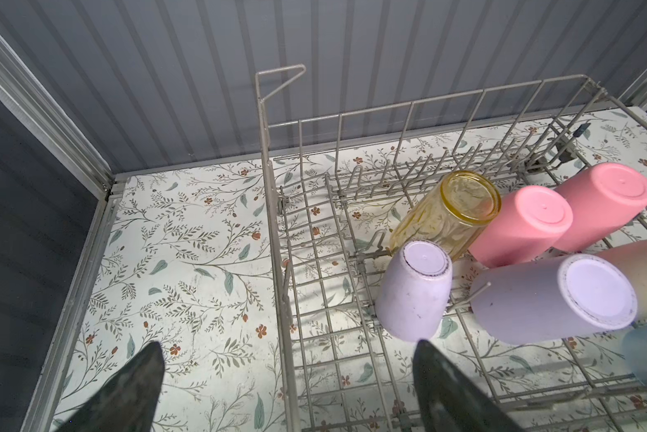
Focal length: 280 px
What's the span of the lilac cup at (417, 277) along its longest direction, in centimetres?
I'd say 11.8 cm.

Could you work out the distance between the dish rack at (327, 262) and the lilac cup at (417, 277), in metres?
It's about 0.190 m.

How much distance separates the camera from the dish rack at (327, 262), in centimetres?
46.0 cm from the camera.

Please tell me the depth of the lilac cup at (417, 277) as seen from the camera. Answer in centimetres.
Looks like 28.4 cm.

